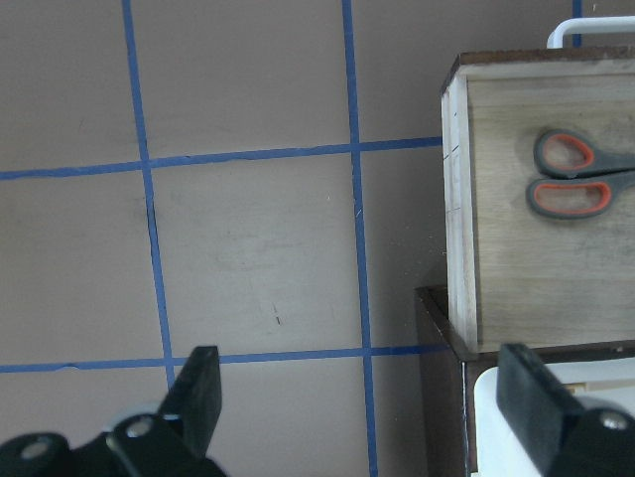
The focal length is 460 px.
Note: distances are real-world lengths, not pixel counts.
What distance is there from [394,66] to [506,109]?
146 millimetres

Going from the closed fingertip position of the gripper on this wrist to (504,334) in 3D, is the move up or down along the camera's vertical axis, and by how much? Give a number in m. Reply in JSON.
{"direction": "down", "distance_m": 0.044}

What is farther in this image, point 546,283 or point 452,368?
point 546,283

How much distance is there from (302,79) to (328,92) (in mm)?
32

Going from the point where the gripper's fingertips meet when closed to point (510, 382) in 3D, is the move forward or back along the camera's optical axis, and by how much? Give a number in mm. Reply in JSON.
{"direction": "back", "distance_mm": 25}

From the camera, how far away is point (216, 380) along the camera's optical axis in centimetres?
13.9

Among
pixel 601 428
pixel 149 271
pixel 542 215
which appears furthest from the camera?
pixel 149 271

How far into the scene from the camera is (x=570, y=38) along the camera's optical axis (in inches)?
19.20

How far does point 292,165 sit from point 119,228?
0.21 metres

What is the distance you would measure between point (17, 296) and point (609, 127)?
0.66 m

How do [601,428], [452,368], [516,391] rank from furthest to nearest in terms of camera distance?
[452,368], [516,391], [601,428]

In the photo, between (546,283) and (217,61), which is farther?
(217,61)

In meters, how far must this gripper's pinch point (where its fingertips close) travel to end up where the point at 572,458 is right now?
0.08

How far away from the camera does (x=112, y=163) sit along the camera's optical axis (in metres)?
0.53

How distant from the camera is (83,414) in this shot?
1.863 feet

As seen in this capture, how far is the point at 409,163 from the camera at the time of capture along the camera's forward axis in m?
0.51

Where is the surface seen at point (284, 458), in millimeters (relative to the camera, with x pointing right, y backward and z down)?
(-50, -562, 268)

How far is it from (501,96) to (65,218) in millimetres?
483

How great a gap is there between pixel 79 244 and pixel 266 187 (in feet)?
0.76

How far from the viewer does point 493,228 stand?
1.314 ft

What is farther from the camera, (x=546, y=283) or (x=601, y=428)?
(x=546, y=283)

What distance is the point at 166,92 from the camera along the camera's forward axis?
51.4 centimetres

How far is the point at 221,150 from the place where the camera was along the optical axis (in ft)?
1.70

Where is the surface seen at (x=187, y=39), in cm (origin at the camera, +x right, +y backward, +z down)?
(-15.1, -50.5, -21.6)

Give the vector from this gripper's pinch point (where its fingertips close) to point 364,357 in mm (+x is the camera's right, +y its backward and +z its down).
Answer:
(34, -382, 101)

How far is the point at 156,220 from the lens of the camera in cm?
53.3

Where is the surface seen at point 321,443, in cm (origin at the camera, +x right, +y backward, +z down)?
(-0.4, -55.7, 24.7)
